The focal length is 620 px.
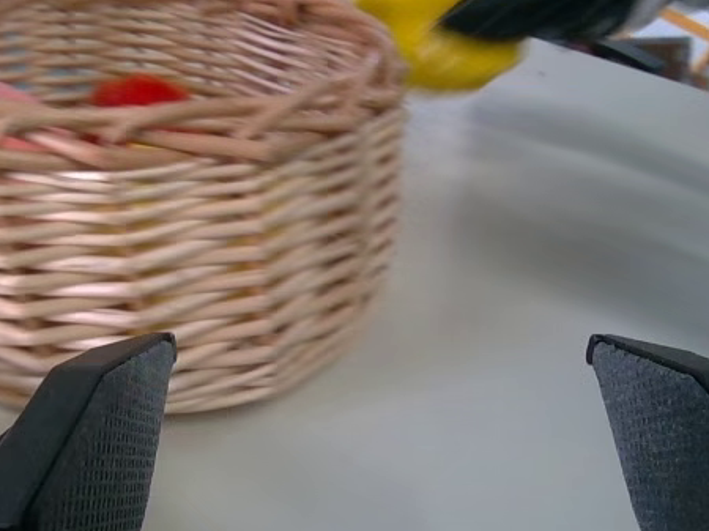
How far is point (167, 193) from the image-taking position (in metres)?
0.161

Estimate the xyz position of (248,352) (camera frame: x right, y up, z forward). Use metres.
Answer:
(-0.034, -0.028, 0.196)

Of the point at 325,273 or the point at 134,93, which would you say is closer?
the point at 325,273

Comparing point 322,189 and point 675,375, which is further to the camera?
point 322,189

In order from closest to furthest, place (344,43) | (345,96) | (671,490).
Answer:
(671,490), (345,96), (344,43)

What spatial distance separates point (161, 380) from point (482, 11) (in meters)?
0.279

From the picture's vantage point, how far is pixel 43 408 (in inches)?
2.68

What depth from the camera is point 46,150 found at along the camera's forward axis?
14.8 centimetres

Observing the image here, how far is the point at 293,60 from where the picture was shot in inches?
11.74

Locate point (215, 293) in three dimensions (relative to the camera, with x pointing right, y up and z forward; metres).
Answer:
(-0.041, -0.008, 0.181)

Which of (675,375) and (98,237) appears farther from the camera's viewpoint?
(98,237)

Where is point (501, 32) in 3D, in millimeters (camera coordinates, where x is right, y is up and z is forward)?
(73, 116, 320)

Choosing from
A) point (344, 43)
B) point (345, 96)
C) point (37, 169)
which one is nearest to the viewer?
point (37, 169)

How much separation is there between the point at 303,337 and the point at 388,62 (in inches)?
3.79

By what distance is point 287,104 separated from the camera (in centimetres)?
17.3

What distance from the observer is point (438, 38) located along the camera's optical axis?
32.8 cm

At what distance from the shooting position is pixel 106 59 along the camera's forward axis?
305 millimetres

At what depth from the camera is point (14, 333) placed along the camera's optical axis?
0.172 m

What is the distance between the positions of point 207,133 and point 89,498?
11.4 centimetres

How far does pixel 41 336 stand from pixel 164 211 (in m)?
0.052

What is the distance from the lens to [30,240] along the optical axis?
15.6 centimetres

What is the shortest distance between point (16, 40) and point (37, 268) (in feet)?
0.529
